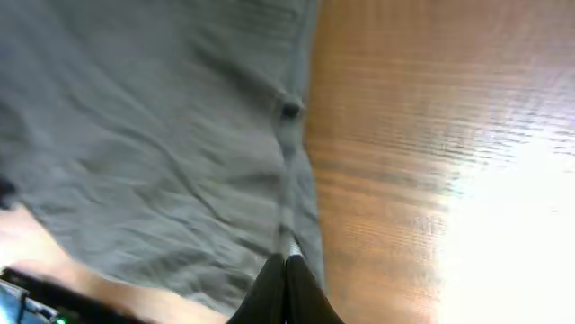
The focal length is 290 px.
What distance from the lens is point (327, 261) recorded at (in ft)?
0.64

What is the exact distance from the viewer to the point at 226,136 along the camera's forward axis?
0.542 ft

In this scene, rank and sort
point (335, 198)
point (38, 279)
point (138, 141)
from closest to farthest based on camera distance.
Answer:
point (335, 198), point (138, 141), point (38, 279)

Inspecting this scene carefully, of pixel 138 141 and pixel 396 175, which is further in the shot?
pixel 138 141

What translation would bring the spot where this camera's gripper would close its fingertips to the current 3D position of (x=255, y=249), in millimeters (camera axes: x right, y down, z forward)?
(-21, 28, 112)

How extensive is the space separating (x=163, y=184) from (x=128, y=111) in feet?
0.18

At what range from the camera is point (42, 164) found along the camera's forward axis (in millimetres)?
260

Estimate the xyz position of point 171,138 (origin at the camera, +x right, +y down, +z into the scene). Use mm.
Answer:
(-71, -14, 182)

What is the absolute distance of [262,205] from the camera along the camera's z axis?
0.18 meters

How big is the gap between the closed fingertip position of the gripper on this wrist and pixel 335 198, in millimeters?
75

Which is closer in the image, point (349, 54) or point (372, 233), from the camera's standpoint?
point (349, 54)

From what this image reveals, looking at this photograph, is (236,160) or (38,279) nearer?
(236,160)

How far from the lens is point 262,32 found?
0.13m

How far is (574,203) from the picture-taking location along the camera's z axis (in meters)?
0.12

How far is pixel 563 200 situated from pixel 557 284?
0.05 meters

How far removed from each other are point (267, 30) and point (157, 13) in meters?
0.06

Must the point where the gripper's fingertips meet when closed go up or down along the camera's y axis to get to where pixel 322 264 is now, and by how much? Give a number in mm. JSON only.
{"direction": "down", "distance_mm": 36}

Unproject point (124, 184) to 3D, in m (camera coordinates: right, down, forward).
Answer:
(-0.125, 0.019, 0.226)

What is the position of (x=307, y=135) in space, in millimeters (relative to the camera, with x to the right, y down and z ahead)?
(12, -13, 147)

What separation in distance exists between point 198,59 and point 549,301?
8.62 inches

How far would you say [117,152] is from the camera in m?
0.21

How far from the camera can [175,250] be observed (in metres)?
0.24

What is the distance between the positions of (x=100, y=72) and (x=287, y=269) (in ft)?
0.55

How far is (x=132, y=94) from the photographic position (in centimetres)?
17.4

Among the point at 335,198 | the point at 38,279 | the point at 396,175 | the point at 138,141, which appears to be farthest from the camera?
the point at 38,279

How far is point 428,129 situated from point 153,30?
14.0cm

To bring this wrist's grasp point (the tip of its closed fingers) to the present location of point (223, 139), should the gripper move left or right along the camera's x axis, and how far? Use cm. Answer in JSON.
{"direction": "left", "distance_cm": 3.5}
